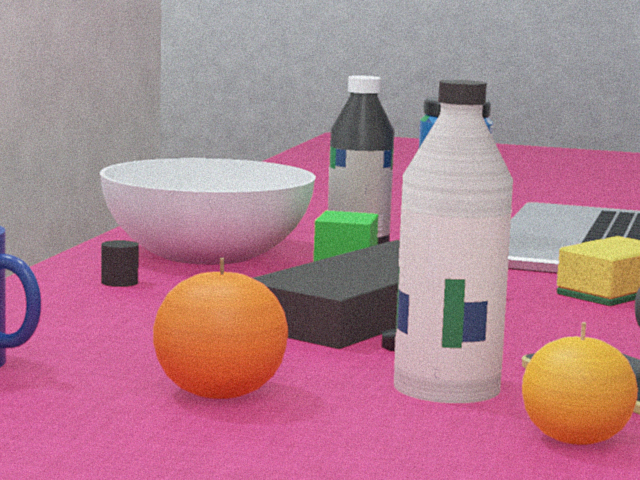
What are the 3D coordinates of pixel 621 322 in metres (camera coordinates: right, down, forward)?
(0.236, 0.065, 1.149)

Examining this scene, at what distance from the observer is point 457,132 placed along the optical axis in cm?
91.2

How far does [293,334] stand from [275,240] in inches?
9.72

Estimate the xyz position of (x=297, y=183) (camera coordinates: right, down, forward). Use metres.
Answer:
(-0.021, -0.053, 1.378)

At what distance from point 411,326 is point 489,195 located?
9.8cm

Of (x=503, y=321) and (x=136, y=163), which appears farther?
(x=136, y=163)

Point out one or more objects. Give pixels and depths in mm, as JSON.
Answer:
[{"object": "bottle", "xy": [362, 156], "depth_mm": 1358}]

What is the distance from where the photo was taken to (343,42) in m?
4.228

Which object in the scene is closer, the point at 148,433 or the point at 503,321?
the point at 148,433

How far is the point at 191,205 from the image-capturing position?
124.0cm

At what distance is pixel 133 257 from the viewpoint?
121.0 cm

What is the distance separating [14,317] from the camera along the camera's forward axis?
1102 mm

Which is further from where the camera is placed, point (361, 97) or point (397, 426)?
point (361, 97)

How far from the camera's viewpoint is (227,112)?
4501 millimetres

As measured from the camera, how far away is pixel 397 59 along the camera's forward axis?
4135 millimetres

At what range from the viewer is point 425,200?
35.88 inches

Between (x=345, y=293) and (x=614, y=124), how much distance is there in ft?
9.389

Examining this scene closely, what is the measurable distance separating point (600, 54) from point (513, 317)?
2.755m
